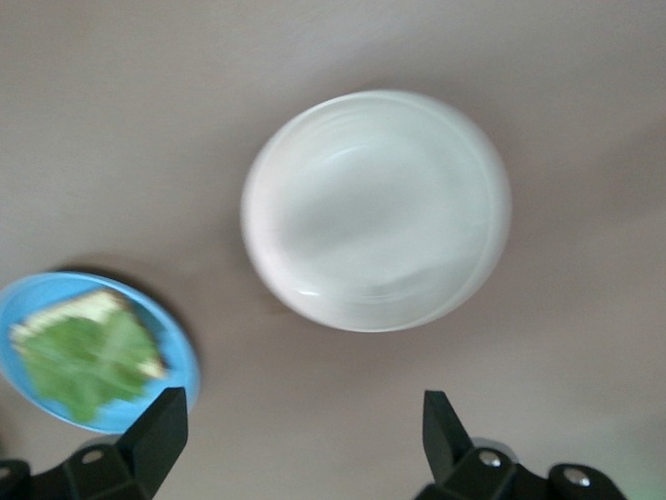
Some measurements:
camera-to-point at [165, 398] distance ... 0.136 meters
the point at [495, 21]–the point at [277, 410] distance ... 0.413 meters
camera-to-point at [495, 21] distance ... 0.275 meters
estimated 3D distance, the point at [165, 398] to the point at [218, 432] ... 0.373 meters
farther one between the point at [218, 432] and the point at [295, 242] ... the point at [218, 432]
the point at [630, 445] range from camera ... 0.436 meters
